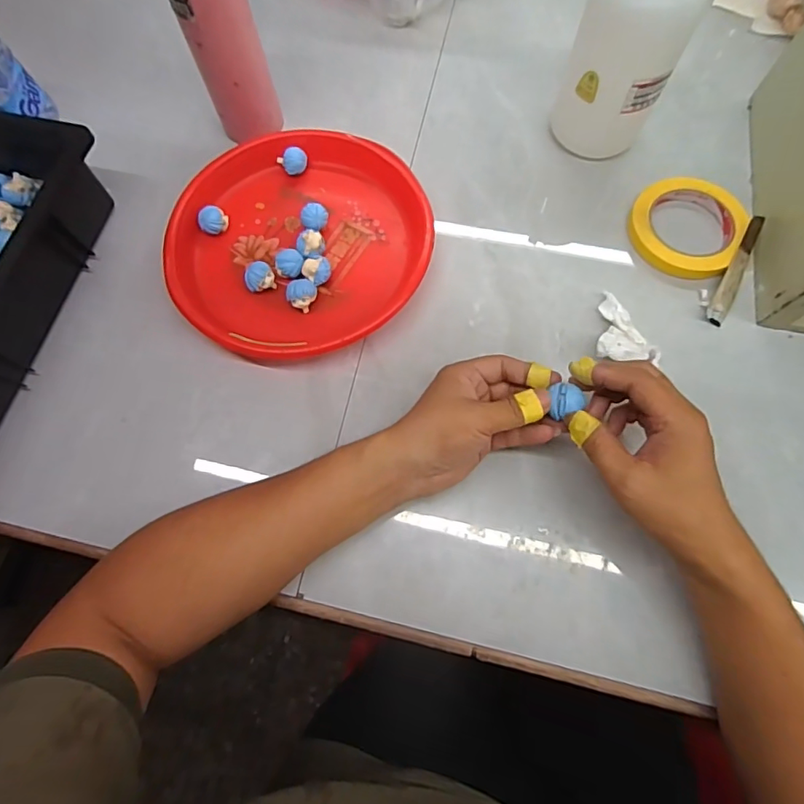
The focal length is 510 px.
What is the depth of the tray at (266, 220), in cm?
50.9
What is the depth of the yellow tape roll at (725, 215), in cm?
49.8
